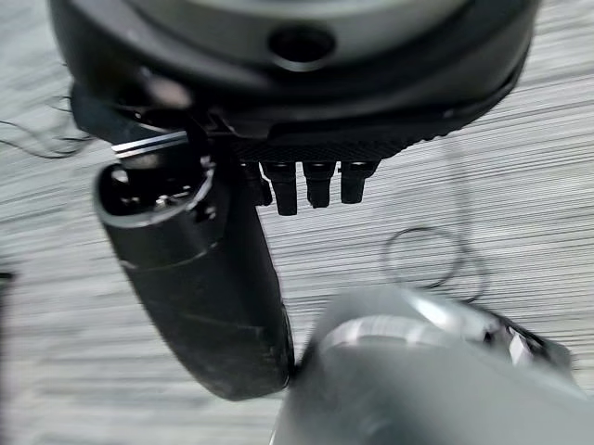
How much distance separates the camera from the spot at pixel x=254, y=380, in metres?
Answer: Roughly 0.096 metres from the viewpoint.
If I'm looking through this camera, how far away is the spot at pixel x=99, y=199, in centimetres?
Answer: Maybe 6.1 centimetres.
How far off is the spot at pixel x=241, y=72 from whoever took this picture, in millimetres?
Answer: It's roughly 47 millimetres from the lens.
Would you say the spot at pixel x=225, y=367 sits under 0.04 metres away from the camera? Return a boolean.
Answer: false
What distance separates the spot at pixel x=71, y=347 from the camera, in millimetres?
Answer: I'd estimate 861 millimetres.
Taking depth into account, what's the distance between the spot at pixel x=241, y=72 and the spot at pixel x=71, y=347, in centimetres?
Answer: Somewhere around 112.3 centimetres.
